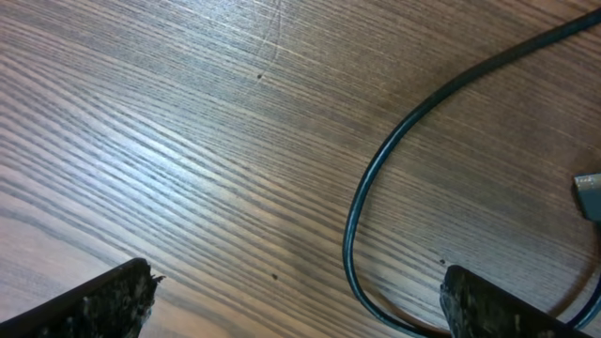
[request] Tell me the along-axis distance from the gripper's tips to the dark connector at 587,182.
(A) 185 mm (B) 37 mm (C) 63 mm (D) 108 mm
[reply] (C) 63 mm
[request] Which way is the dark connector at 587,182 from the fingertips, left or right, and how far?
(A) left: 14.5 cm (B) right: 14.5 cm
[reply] (B) right: 14.5 cm
